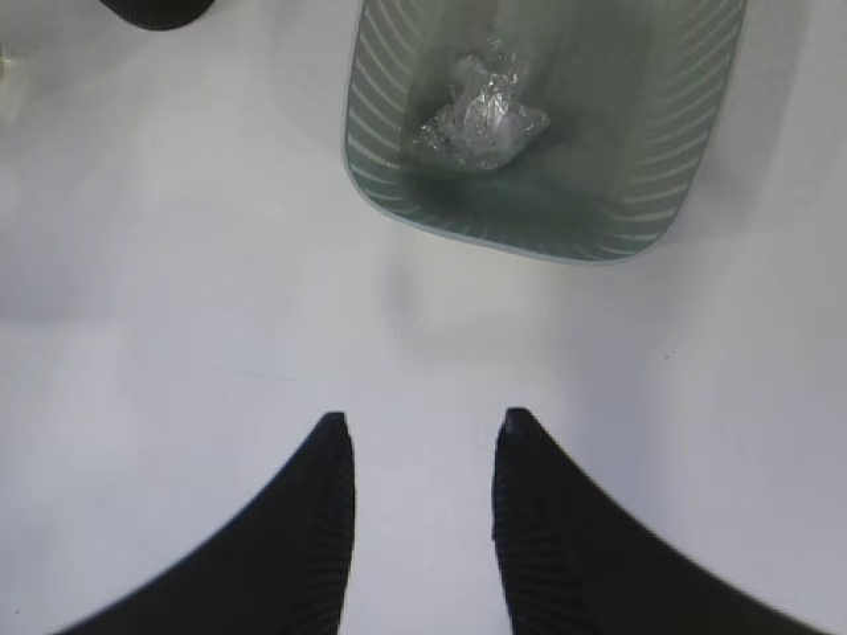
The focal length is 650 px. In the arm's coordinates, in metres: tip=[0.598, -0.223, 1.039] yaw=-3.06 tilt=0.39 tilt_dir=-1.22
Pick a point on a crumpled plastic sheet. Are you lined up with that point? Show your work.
Crumpled plastic sheet: at (479, 118)
Where the gripper would land: (458, 314)
Gap right in the image: about 0.012 m
Gap up in the image: about 0.102 m
Image right, in the arm's axes = (cos(yaw), sin(yaw)) = (cos(-3.06), sin(-3.06)) = (-0.997, -0.082)
Image up, in the arm's axes = (-sin(yaw), cos(yaw)) = (0.082, -0.997)
Move = gap right * image right + gap up * image up = 0.012 * (-0.997, -0.082) + 0.102 * (0.082, -0.997) = (-0.004, -0.103) m
New position = tip + move = (0.598, -0.223) + (-0.004, -0.103) = (0.594, -0.326) m
Distance to move = sqrt((-0.004)^2 + (-0.103)^2) = 0.103 m
Lined up (within 0.02 m)? 0.103 >= 0.02, so no
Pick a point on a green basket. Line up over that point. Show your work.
Green basket: at (530, 199)
Where the gripper would land: (458, 314)
Gap right in the image: about 0.039 m
Gap up in the image: about 0.064 m
Image right, in the arm's axes = (cos(yaw), sin(yaw)) = (cos(-3.06), sin(-3.06)) = (-0.997, -0.082)
Image up, in the arm's axes = (-sin(yaw), cos(yaw)) = (0.082, -0.997)
Move = gap right * image right + gap up * image up = 0.039 * (-0.997, -0.082) + 0.064 * (0.082, -0.997) = (-0.034, -0.067) m
New position = tip + move = (0.598, -0.223) + (-0.034, -0.067) = (0.564, -0.290) m
Distance to move = sqrt((-0.034)^2 + (-0.067)^2) = 0.075 m
Lined up before the move (within 0.02 m)? 0.075 >= 0.02, so no
